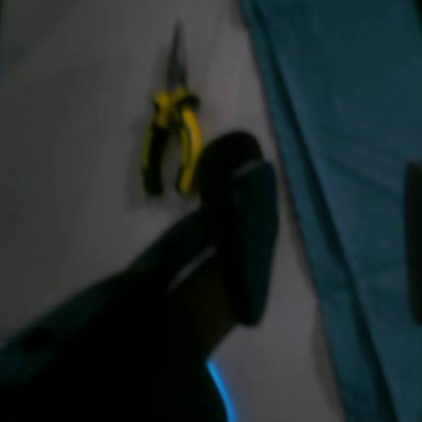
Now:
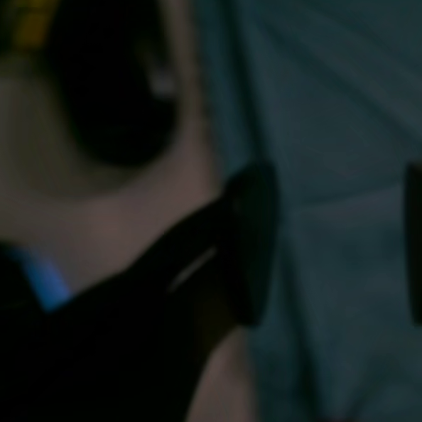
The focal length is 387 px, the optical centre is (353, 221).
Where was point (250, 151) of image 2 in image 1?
[327, 242]
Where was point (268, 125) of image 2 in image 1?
[339, 221]
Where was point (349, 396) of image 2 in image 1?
[418, 417]
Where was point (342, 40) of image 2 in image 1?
[383, 160]
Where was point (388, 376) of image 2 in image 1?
out of view
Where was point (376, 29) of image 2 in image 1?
[405, 150]
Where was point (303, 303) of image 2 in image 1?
[375, 346]
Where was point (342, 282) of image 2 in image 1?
[402, 327]
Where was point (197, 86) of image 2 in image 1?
[289, 201]
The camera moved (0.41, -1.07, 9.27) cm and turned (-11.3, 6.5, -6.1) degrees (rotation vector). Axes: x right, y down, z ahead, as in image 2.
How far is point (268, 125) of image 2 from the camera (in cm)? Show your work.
In image 1: (339, 221)
Lens distortion: small
Corrected for the turn = (339, 221) rotated by (11.3, -6.5, 6.1) degrees = (298, 139)
Parallax in x = 298 − 268 = 30 px
Pixels from centre = 298 − 353 = -55 px
Depth = (focal length × move right − pixels from centre × move ahead) / parallax = (387 × 0.41 − (-55) × 9.27) / 30 = (158.67 − (-509.85)) / 30 = 668.52 / 30 = 22.3 cm
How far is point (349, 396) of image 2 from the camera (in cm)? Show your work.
In image 1: (418, 417)
Lens distortion: small
Corrected for the turn = (418, 417) rotated by (11.3, -6.5, 6.1) degrees = (355, 330)
Parallax in y = 330 − 396 = -66 px
Pixels from centre = 330 − 221 = 109 px
Depth = (focal length × move down − pixels from centre × move ahead) / parallax = (387 × (-1.07) − 109 × 9.27) / (-66) = (-414.09 − 1010.43) / (-66) = -1424.52 / (-66) = 21.6 cm
